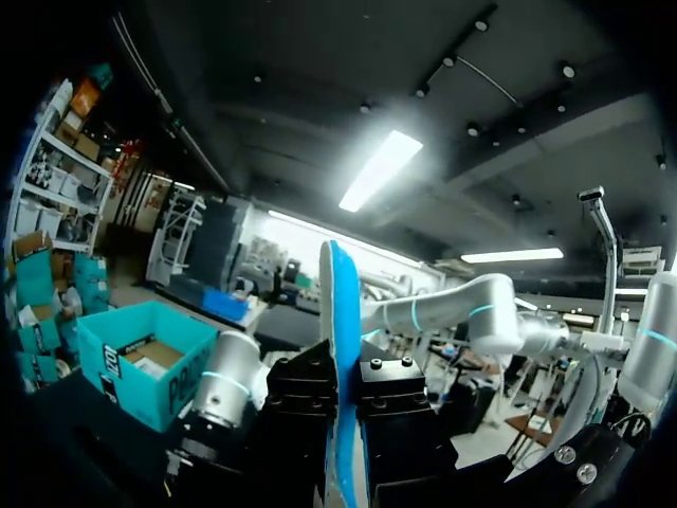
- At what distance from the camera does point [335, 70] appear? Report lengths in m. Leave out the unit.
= 1.46
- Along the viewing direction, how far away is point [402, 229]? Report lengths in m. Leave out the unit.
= 4.61
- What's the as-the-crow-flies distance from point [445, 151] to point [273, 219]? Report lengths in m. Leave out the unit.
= 3.58
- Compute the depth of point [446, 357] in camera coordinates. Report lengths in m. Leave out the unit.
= 1.97
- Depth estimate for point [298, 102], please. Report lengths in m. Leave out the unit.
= 1.94
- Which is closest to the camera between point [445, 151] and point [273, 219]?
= point [445, 151]
